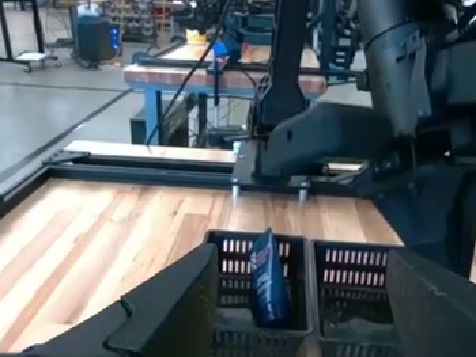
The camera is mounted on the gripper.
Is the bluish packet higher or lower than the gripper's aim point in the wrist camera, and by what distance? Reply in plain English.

The gripper-frame vertical offset from the gripper line to the bluish packet comes out to 164 mm down.

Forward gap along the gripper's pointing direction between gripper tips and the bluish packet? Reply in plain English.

Along the tool axis, the bluish packet sits beyond the tool tip by 282 mm.

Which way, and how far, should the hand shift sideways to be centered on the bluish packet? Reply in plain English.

The sideways correction needed to align the end effector with the bluish packet is 9 mm left.

